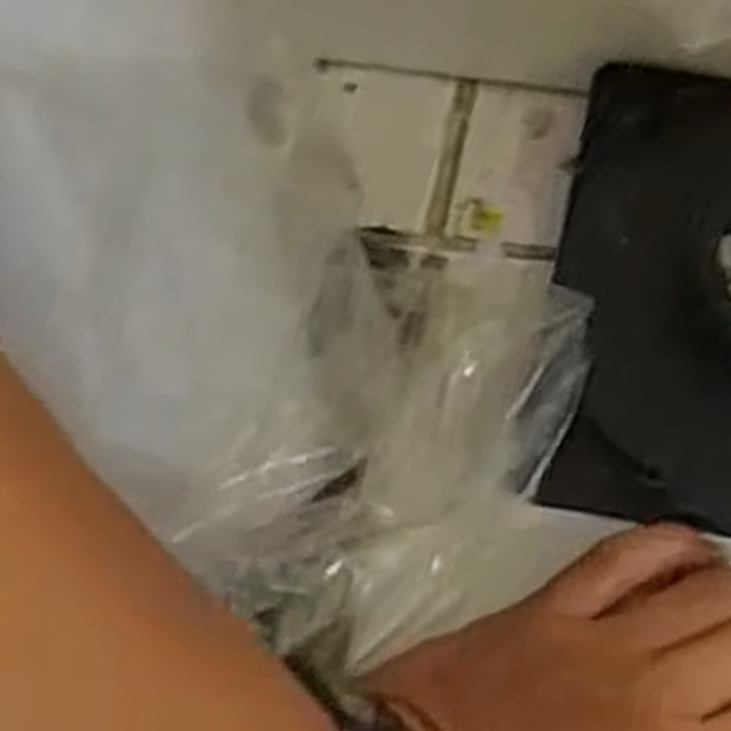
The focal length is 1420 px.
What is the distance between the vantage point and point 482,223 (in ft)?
1.527

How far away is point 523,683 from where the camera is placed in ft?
1.151

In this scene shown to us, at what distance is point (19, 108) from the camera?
23.3 cm

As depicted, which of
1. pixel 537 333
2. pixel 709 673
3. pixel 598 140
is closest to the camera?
pixel 709 673

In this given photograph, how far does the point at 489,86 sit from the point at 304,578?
205 mm

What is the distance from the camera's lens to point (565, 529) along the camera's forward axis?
0.411 metres

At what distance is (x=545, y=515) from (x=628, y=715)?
0.084 m

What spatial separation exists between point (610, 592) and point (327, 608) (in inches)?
2.90

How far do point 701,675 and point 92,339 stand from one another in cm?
16.9

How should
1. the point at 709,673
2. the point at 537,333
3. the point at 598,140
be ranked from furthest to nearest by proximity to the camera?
the point at 598,140 → the point at 537,333 → the point at 709,673

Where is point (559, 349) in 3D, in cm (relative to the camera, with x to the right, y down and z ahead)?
(5.3, -0.4, 38.3)

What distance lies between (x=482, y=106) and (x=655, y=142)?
2.69 inches

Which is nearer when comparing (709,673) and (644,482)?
(709,673)

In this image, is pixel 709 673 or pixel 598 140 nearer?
pixel 709 673

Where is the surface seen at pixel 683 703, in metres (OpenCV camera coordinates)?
(0.076, 0.081, 0.335)

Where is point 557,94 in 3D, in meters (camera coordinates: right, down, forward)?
(0.065, -0.091, 0.481)

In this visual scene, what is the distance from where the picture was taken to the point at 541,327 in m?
0.388

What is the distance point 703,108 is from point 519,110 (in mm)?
64

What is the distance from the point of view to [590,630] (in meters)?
0.359

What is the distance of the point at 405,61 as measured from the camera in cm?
48.7

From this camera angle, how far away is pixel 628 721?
0.331m

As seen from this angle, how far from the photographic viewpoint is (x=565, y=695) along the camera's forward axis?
343 mm

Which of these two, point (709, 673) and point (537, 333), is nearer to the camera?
point (709, 673)
